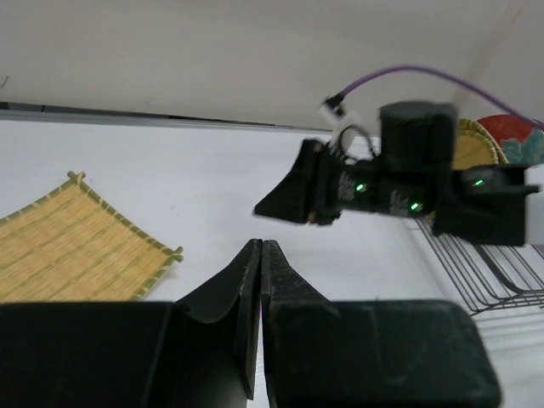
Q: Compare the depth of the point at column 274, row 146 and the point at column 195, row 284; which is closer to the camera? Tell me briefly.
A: The point at column 195, row 284 sits closer.
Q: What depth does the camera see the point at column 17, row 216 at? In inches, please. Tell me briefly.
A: The depth is 17.1 inches.
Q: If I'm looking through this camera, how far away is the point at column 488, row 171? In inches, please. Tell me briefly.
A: Its depth is about 12.5 inches.
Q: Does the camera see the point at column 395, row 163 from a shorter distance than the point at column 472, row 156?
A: yes
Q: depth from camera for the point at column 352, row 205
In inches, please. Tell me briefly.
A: That's 14.4 inches.
